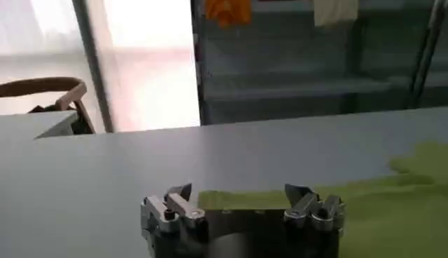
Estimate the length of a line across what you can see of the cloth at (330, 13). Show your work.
Actual size: about 19.3 cm
Endpoints: (314, 13), (358, 13)
Apparent size = 358 - 314 = 44 px
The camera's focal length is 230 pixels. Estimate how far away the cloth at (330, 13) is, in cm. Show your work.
Depth = focal length * actual size / apparent size = 230 * 19.3 / 44 = 100.9 cm
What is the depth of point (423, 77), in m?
1.002
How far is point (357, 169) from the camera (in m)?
0.341
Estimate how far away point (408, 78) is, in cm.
103.5
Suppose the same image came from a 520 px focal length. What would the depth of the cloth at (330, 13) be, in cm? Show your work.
Depth = focal length * actual size / apparent size = 520 * 19.3 / 44 = 228.1 cm
